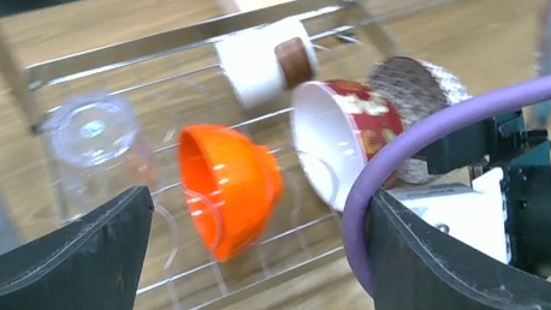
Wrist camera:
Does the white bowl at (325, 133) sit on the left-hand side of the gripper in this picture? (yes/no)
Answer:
No
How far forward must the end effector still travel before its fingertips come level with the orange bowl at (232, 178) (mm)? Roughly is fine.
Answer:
114
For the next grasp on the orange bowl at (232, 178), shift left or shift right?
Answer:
left
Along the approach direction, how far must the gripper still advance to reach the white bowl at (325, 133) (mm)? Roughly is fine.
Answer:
198
